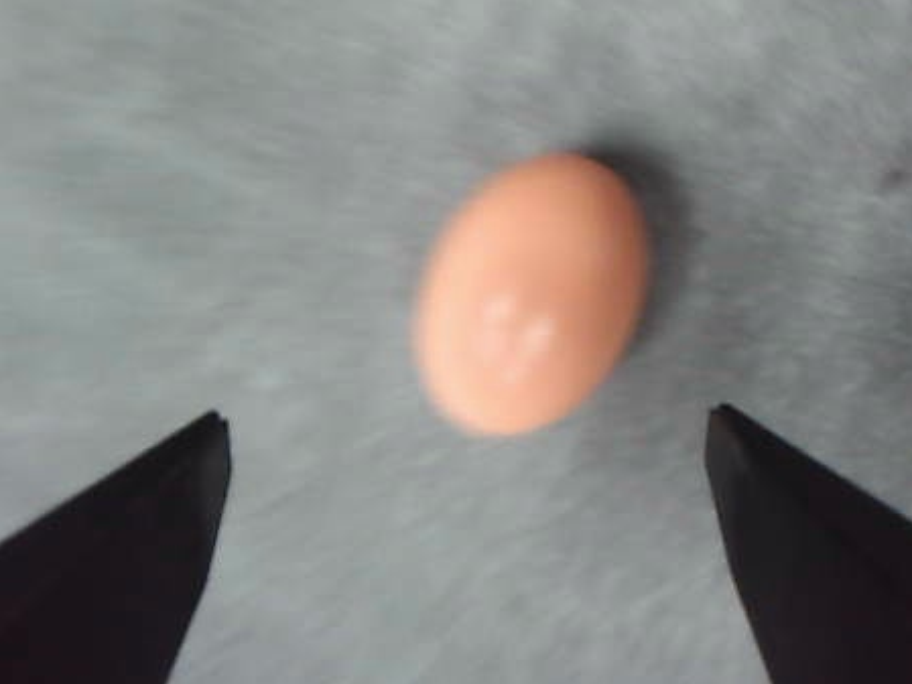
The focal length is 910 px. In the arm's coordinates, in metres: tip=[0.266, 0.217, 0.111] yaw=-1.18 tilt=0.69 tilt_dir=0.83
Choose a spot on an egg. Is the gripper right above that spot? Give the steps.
Egg: pixel (529, 301)
Spot straight below the gripper: (595, 443)
Offset right in the image ≈ -0.005 m
Offset up in the image ≈ 0.026 m
Image right, in the arm's axes = (cos(yaw), sin(yaw)) = (cos(-1.18), sin(-1.18)) = (0.381, -0.925)
Image up, in the arm's axes = (-sin(yaw), cos(yaw)) = (0.925, 0.381)
Move = offset right · image right + offset up · image up = -0.005 · (0.381, -0.925) + 0.026 · (0.925, 0.381) = (0.022, 0.015) m
Goal = tip + move = (0.266, 0.217) + (0.022, 0.015) = (0.288, 0.232) m
Distance to move = √(0.022² + 0.015²) = 0.027 m
Lined up (within 0.02 m)? 0.027 ≥ 0.02, so no
